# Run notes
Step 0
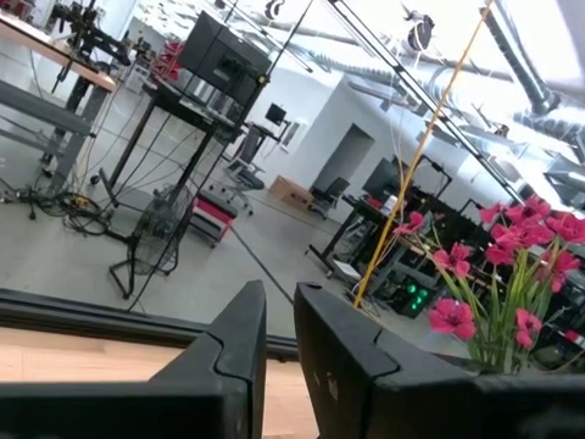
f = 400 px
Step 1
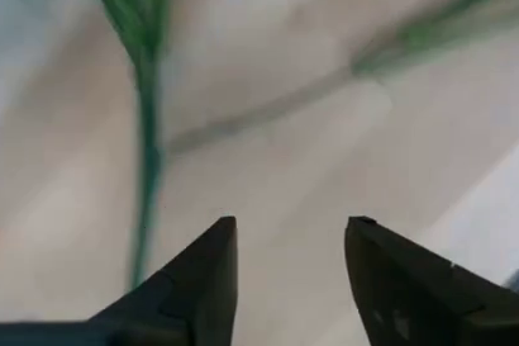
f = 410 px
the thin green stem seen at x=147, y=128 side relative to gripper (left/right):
Left
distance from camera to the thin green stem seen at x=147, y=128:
137 millimetres
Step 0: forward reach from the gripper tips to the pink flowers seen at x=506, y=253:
270 millimetres
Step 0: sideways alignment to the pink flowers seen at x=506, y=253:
261 millimetres right
